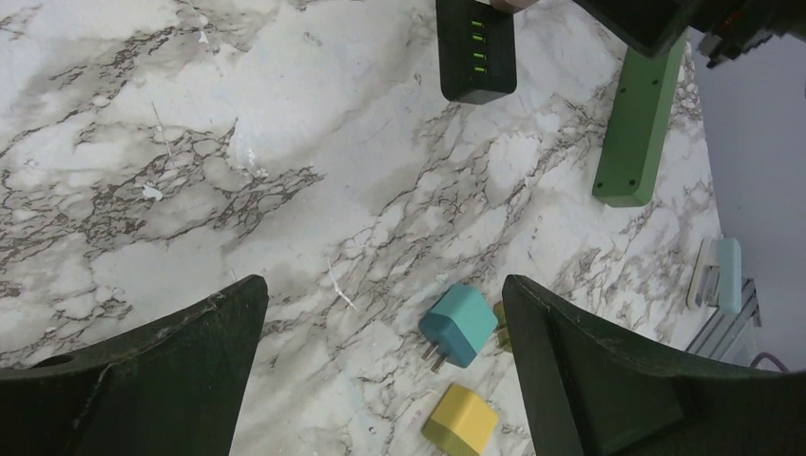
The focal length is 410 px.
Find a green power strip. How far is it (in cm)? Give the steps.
Position in the image: (647, 85)
Opposite edges: (612, 112), (667, 124)
Size in pixels = √((667 − 612)² + (124 − 112)²) = 56 px
True size ≈ 5.3 cm
Depth = focal length × true size / size in pixels = 410 × 5.3 / 56 = 38.8 cm
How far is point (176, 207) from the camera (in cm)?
21.0
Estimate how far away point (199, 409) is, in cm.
9.8
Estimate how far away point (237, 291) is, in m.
0.123
